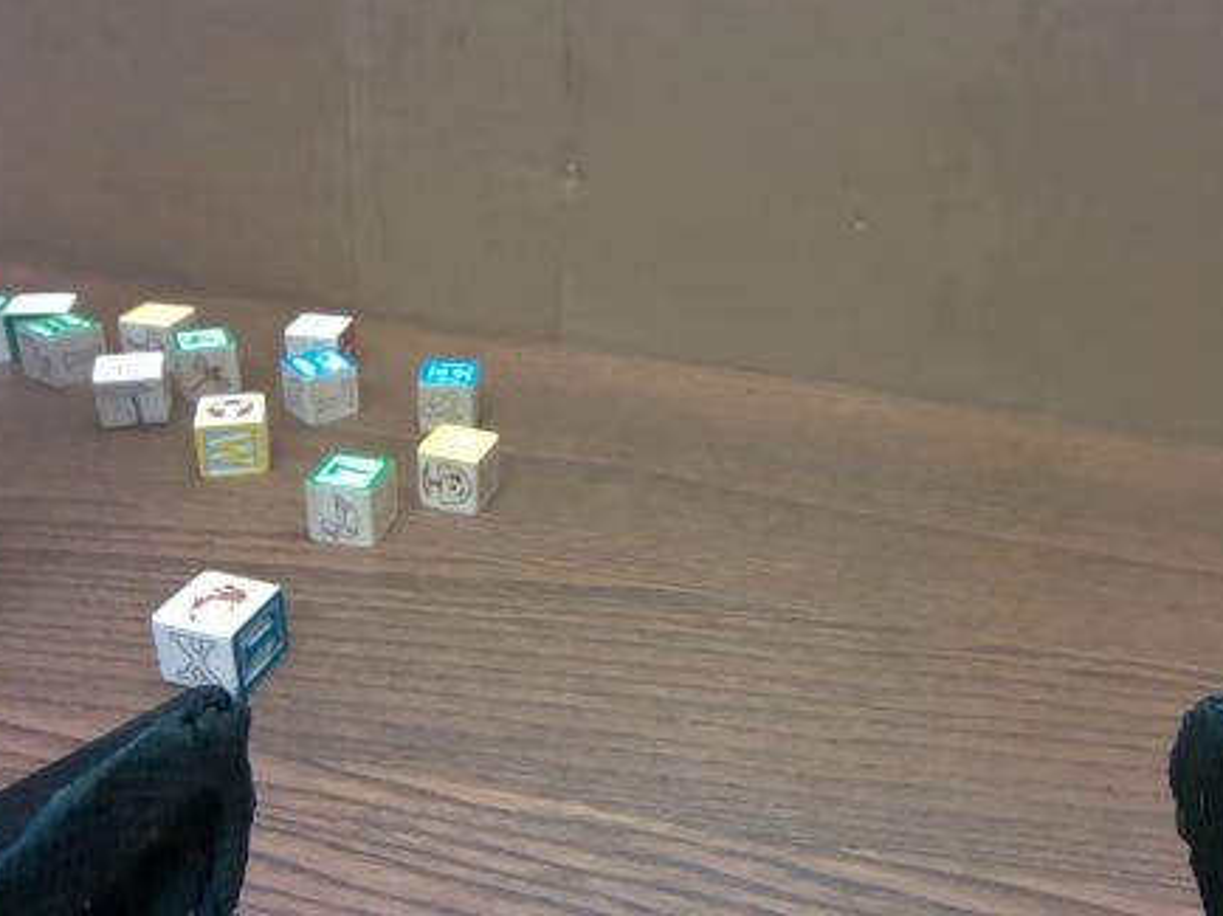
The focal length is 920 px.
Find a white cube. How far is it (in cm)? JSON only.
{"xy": [131, 370], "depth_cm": 47.0}
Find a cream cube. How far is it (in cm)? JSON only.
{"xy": [455, 463], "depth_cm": 43.3}
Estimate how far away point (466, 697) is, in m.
0.34
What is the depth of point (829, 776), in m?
0.33
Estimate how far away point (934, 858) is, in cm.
30.1
